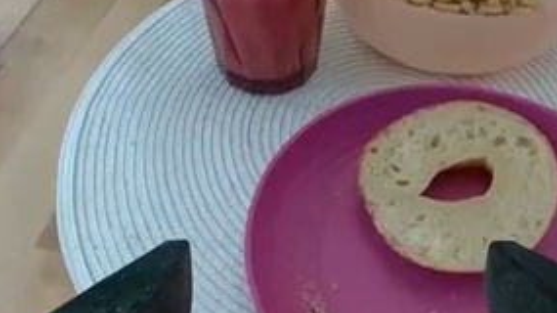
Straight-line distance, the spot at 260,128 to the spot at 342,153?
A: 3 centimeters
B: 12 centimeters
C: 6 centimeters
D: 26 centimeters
C
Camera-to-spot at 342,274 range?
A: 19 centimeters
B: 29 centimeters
B
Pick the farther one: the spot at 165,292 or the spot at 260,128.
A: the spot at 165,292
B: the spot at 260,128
B
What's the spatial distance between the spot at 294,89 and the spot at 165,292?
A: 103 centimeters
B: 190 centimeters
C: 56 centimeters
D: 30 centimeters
D
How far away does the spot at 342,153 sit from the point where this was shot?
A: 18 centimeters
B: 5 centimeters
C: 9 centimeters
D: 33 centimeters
D
